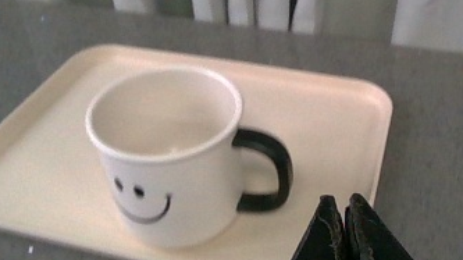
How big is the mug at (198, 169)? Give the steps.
True span ≈ 11.5 cm
Edge pixels: (158, 69), (222, 229)
Span in the image = √((222 − 158)² + (229 − 69)²) = 172 px
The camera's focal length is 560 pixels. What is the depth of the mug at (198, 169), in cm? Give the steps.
Depth = focal length × true span / span in the image = 560 × 11.5 / 172 = 37.4 cm
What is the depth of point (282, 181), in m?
0.347
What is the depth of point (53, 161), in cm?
43.2
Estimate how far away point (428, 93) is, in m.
0.507
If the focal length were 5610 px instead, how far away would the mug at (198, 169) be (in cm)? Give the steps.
Depth = focal length × true span / span in the image = 5610 × 11.5 / 172 = 375.1 cm
